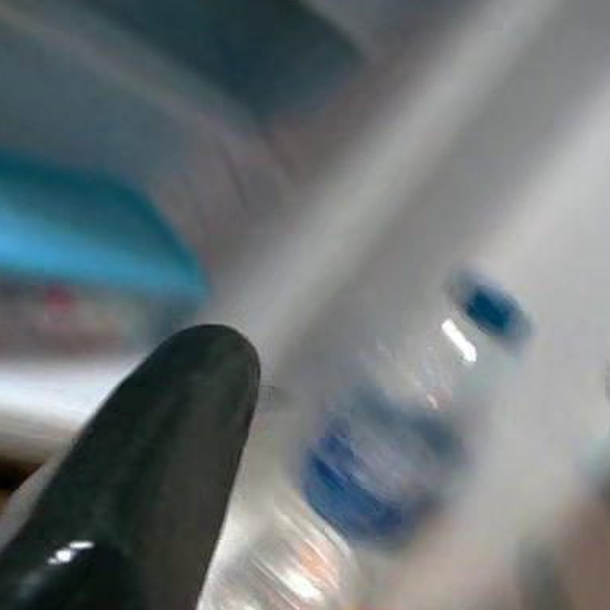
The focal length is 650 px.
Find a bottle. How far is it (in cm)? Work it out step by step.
Position in the image: (386, 457)
Edge pixels: (337, 528), (485, 282)
Apparent size = √((485 − 337)² + (528 − 282)²) = 287 px
True size ≈ 12.4 cm
Depth = focal length × true size / apparent size = 650 × 12.4 / 287 = 28.1 cm
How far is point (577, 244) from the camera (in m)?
0.31
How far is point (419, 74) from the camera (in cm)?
40.9
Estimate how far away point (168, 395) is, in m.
0.07
